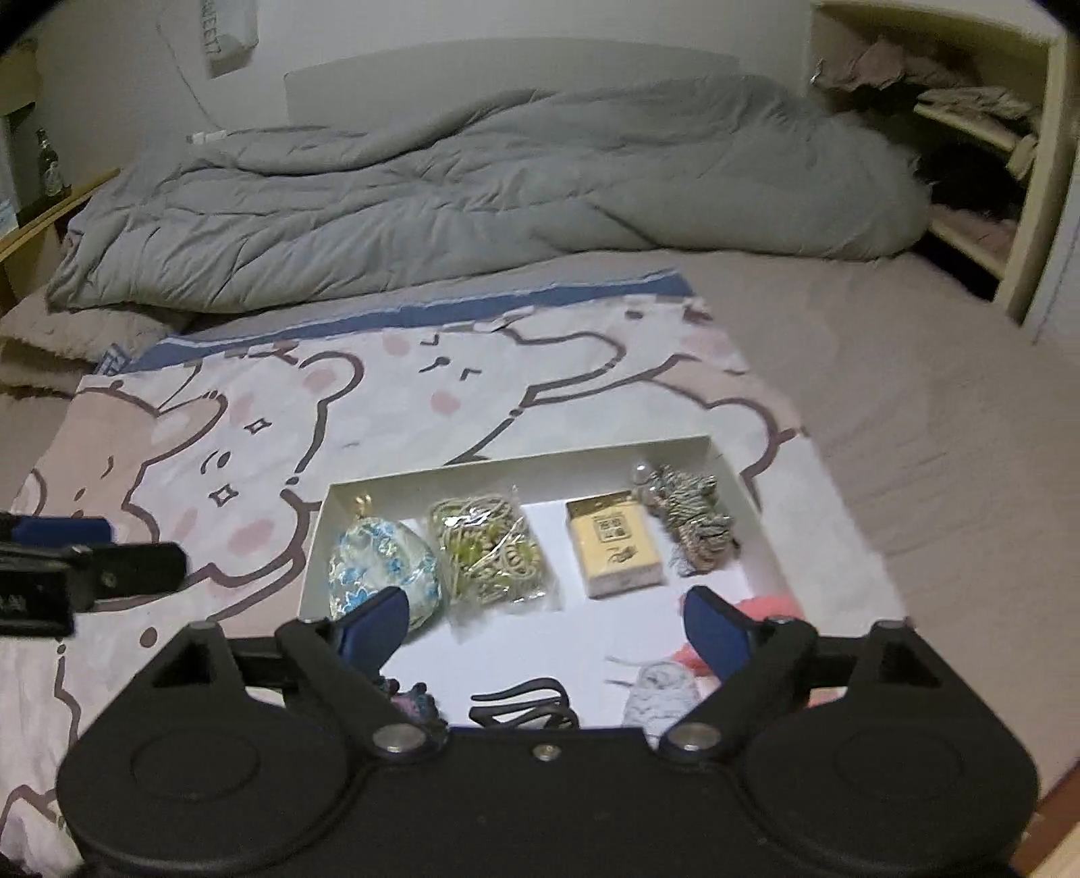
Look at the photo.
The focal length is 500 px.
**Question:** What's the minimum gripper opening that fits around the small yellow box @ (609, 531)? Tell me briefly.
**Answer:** roughly 0.054 metres

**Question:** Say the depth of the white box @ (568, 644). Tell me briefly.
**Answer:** Somewhere near 0.323 metres.

